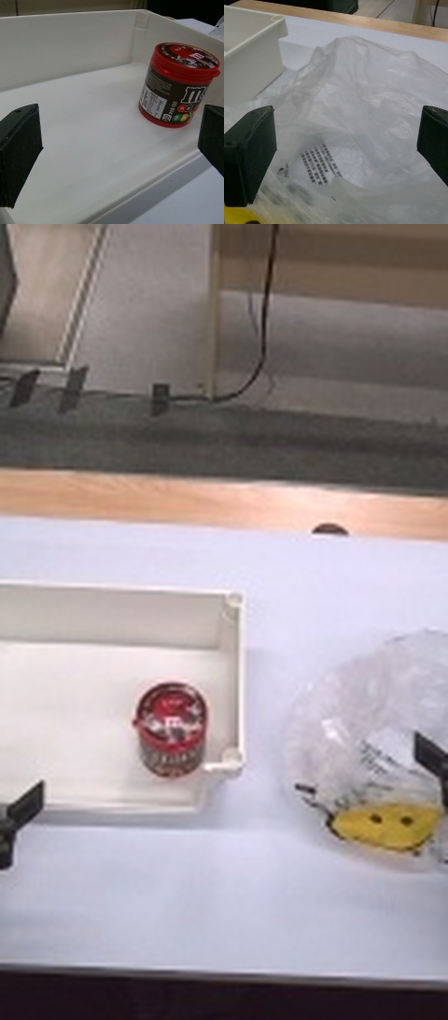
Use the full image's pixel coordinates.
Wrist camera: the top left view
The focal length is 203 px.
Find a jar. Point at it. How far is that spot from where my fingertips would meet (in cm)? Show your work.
Where the fingertips would meet: at (117, 125), depth ≈ 11.4 cm
Jar: at (178, 84), depth ≈ 19.1 cm
Forward = object depth − fingertip depth = 19.1 − 11.4 = 7.7 cm
Right of the fingertips ≈ 6.5 cm
Down from the fingertips ≈ -3.4 cm
Straight-line distance = √(forward² + right² + down²) = √(7.7² + 6.5² + (-3.4)²) = 10.6 cm
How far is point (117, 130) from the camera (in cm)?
21.8
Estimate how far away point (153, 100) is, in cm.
21.6
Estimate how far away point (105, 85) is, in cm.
28.1
